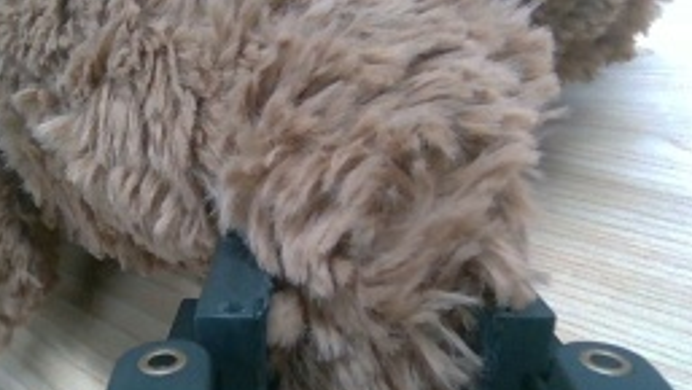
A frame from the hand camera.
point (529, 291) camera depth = 3 inches
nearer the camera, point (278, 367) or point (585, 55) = Point (278, 367)
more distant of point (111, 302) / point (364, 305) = Point (111, 302)
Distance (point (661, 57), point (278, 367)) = 8 inches
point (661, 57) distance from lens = 9 inches
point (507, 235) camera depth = 3 inches
